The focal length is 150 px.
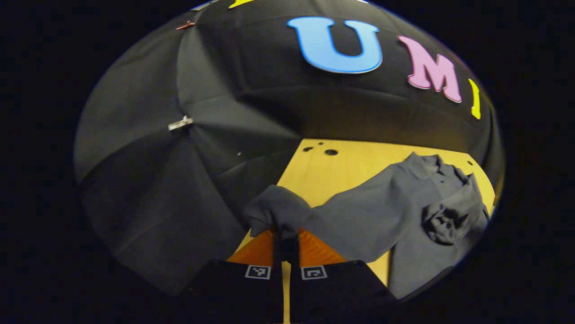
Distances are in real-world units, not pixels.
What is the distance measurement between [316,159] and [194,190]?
0.498 metres

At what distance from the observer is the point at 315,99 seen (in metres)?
0.485

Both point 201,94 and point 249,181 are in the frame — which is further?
point 249,181

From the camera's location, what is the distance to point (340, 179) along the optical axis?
385 mm

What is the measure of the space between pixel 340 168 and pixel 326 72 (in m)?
0.377

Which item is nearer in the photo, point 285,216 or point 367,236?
point 285,216

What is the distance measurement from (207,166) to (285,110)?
41.5 cm

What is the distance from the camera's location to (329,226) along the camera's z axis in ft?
0.790

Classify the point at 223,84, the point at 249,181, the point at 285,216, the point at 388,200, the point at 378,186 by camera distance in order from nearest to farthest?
the point at 285,216 → the point at 388,200 → the point at 378,186 → the point at 223,84 → the point at 249,181

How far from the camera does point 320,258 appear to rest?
8.0 centimetres

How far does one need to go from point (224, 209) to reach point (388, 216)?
24.83 inches

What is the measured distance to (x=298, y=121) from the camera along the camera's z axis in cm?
58.8

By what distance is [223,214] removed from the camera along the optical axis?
1.928ft

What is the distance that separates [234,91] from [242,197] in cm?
54.6

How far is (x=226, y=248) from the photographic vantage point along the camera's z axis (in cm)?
56.3

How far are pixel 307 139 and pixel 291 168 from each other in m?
0.255

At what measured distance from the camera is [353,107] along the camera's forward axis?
469 millimetres

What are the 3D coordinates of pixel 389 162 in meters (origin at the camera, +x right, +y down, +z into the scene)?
(0.368, -0.011, 0.420)

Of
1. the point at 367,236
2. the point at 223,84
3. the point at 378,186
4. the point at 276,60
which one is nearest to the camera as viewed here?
the point at 367,236

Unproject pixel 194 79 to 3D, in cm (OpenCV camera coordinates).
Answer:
(-36.4, -38.6, 38.4)

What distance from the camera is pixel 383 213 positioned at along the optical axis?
24.2 cm

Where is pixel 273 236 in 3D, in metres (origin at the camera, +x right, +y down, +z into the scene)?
(-0.012, 0.075, 0.120)

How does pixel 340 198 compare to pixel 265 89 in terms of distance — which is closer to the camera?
pixel 340 198
